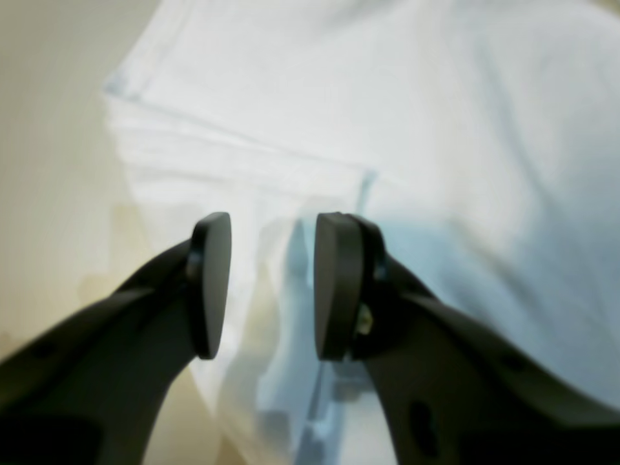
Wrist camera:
camera-to-surface at <107, 163> distance: 169 mm
sensor-to-surface at <312, 419> distance: 159 mm
the surface at <329, 116> camera distance: 164 mm
